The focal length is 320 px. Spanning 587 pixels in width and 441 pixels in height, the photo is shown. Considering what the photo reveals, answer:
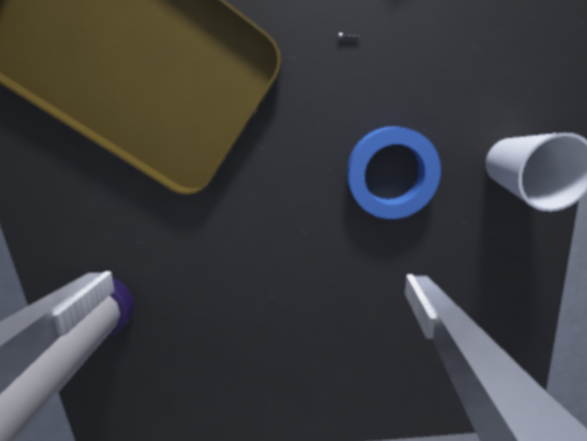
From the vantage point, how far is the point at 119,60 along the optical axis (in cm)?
37.6

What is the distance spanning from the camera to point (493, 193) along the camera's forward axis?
40.9 cm

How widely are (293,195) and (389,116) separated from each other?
0.157m

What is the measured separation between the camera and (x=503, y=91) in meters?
0.366

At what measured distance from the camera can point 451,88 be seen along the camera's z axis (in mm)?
369

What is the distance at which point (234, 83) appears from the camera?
0.378 m

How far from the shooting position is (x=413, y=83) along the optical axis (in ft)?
1.211

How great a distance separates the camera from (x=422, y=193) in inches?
15.33

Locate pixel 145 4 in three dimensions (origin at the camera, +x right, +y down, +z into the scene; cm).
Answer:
(-16.0, -24.0, 35.6)

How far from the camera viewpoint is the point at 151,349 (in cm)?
51.1

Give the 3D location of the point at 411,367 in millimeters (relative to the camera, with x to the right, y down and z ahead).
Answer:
(190, 228, 506)
